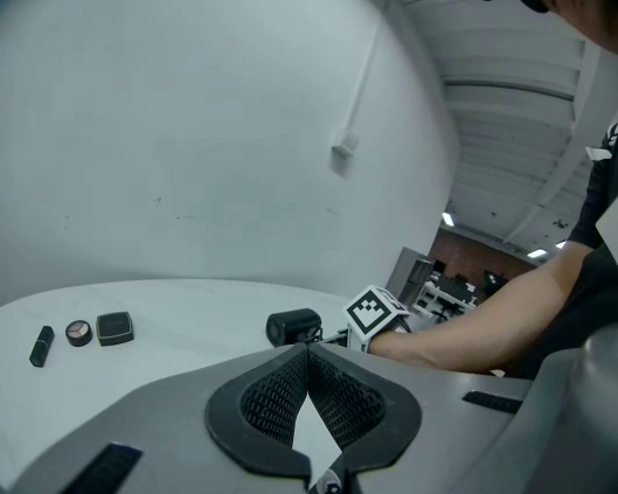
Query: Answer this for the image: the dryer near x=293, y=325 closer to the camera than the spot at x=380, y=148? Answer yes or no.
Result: Yes
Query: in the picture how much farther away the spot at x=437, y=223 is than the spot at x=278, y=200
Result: 126.6 cm
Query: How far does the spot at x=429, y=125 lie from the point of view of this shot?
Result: 104.3 cm
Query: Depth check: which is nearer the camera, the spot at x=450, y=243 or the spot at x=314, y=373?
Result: The spot at x=314, y=373
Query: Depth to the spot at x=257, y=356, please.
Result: 8.1 cm
